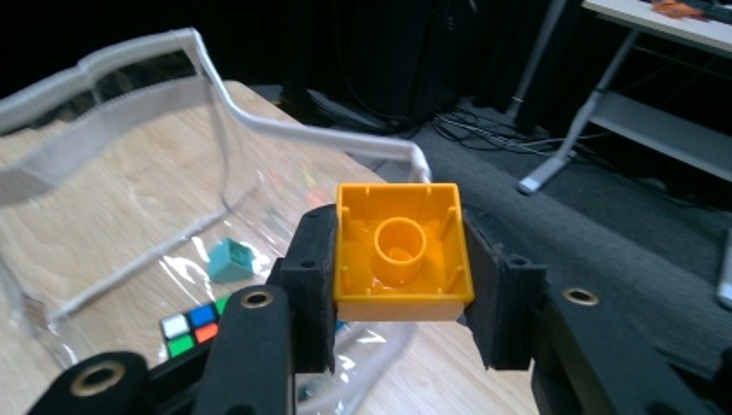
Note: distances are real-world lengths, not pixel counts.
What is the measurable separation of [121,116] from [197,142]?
0.244 m

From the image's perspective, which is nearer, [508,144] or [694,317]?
[694,317]

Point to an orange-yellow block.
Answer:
(401,251)

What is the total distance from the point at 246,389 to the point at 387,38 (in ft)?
5.153

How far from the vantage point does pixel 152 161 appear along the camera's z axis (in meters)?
0.477

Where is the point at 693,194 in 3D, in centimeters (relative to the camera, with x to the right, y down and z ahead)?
(150.6, -6.0, 171.5)

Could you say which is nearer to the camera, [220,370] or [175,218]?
[220,370]

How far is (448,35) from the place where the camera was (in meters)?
1.492

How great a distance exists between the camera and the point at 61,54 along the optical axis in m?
0.959

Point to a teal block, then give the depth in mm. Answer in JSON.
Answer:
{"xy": [228, 260], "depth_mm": 347}

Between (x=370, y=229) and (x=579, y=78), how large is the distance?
2017 mm

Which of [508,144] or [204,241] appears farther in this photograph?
[508,144]

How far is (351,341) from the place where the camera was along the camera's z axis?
33.8 centimetres

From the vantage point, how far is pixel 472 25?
1.606 m

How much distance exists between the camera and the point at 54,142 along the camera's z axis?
233mm

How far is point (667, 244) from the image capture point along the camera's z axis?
146.8 cm

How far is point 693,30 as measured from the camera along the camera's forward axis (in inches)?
40.74

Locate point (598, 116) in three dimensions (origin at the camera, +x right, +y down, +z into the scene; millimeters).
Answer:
(1004, -392, 1611)

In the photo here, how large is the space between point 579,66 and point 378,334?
6.073 ft
